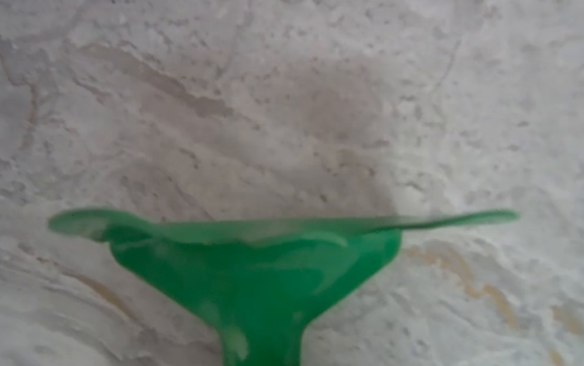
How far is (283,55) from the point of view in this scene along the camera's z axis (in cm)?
10.4

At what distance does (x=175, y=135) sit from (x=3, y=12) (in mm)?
62

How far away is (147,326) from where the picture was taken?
9.8cm

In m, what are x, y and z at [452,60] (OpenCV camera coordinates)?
(0.041, -0.029, 0.103)

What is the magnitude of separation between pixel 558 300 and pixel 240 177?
0.279 ft

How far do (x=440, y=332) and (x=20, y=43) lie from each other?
0.138 meters

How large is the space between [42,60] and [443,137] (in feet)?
0.369

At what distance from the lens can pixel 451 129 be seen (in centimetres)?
10.1

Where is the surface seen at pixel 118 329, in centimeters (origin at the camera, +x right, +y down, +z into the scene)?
(-4.9, 3.8, 9.8)

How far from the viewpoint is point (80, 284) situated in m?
0.100

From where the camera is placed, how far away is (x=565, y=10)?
104mm

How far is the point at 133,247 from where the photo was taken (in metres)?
0.096

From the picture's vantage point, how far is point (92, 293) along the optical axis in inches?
3.91

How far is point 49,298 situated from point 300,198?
7.6 centimetres

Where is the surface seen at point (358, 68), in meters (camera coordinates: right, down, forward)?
(0.017, -0.027, 0.104)

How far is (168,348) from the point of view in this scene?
0.319ft

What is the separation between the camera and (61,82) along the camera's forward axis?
0.105 m

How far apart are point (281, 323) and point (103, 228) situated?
5.6cm
